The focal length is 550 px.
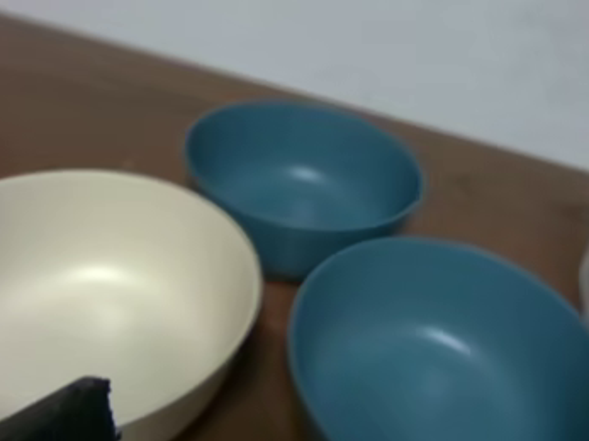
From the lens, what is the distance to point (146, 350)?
313 mm

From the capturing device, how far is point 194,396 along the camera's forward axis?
0.23m

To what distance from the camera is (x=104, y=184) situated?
12.85 inches

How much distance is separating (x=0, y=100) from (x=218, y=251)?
1.025ft

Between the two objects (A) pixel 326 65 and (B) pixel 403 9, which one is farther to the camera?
(A) pixel 326 65

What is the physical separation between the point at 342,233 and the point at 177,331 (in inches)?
4.27

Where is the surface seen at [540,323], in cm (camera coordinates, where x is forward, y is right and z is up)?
(30.2, 14.1, -5.9)

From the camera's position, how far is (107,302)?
33.6cm

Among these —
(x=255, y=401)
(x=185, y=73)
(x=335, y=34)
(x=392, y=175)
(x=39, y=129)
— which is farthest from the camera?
(x=185, y=73)

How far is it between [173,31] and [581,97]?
440 millimetres

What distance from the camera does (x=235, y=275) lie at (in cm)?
29.8

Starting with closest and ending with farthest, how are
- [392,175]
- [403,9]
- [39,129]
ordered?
[392,175] → [39,129] → [403,9]

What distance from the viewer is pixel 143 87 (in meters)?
0.57

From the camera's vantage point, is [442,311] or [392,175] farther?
[392,175]

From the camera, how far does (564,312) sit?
290mm

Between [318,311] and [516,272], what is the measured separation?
0.389ft

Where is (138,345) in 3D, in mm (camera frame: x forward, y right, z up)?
(316, -84, -68)

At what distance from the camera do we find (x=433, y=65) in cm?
56.0

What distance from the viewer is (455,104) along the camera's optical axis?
580 mm

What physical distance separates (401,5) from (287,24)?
12.0cm

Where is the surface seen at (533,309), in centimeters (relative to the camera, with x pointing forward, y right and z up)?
(30.5, 13.9, -5.2)

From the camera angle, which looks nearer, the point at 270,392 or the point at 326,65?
the point at 270,392

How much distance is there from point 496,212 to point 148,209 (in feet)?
1.00
